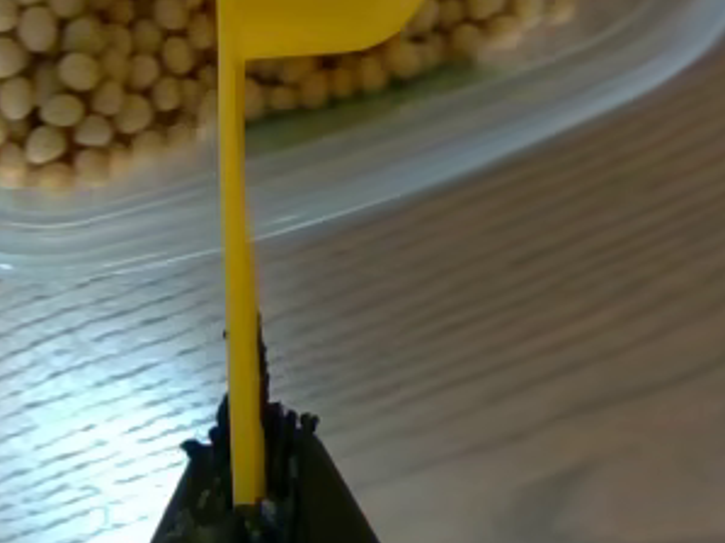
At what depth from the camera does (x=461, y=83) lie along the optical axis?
0.135 m

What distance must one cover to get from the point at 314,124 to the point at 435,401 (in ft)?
0.384

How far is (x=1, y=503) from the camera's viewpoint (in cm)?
20.2

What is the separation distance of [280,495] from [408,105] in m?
0.074

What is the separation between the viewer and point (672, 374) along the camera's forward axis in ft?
0.817

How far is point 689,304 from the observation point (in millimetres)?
243

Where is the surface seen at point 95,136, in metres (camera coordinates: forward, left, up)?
(0.129, 0.046, 0.023)

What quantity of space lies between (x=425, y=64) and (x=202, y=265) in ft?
0.275

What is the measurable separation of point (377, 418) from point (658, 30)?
0.429 ft

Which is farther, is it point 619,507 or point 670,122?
point 619,507

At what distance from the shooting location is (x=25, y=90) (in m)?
0.121

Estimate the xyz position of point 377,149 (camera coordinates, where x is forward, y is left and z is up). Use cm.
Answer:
(13.1, -0.2, 2.0)

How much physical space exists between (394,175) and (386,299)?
87mm

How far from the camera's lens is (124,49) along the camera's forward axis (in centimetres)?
12.9

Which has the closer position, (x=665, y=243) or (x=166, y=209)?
(x=166, y=209)

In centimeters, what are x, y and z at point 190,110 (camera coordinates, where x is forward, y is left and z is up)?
(13.7, 3.1, 2.9)

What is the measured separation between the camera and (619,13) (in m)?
0.139

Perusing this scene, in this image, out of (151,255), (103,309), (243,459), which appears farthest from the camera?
(103,309)

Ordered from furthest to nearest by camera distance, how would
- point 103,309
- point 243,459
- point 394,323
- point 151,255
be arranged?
point 394,323
point 103,309
point 151,255
point 243,459

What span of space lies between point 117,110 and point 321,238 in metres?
0.083

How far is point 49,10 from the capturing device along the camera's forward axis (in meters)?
0.121

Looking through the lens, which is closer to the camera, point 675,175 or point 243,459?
point 243,459

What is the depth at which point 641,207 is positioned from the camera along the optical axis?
0.229 m
